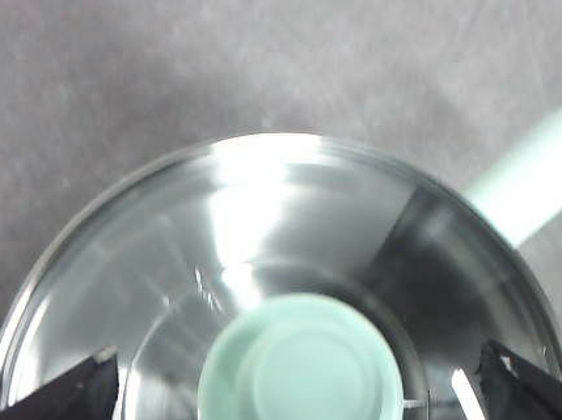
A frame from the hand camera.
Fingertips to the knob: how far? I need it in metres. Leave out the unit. 0.008
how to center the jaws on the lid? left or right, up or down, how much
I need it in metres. 0.016 to the left, then 0.002 up
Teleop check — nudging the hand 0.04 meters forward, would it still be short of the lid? yes
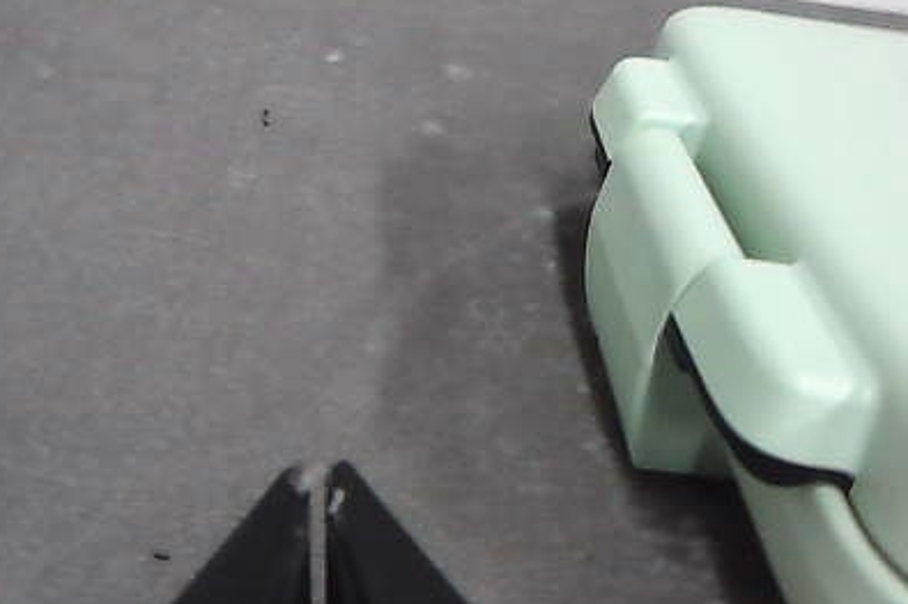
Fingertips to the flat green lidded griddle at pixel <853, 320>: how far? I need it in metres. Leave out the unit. 0.156
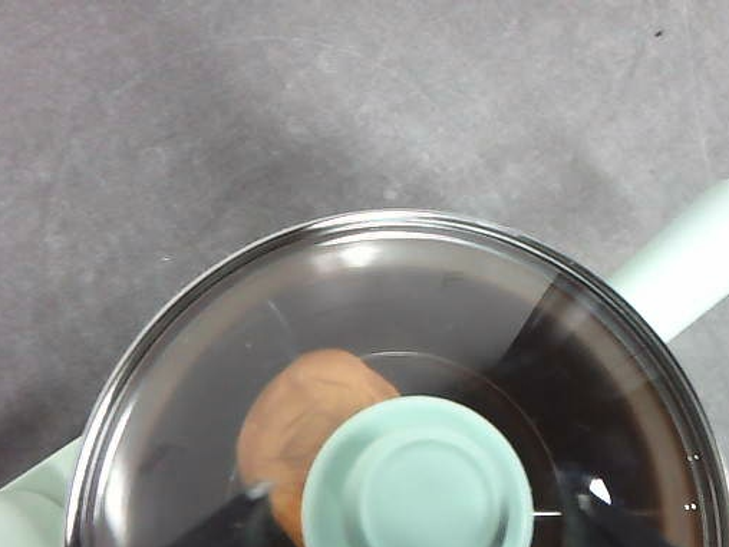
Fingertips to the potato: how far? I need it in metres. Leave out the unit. 0.053
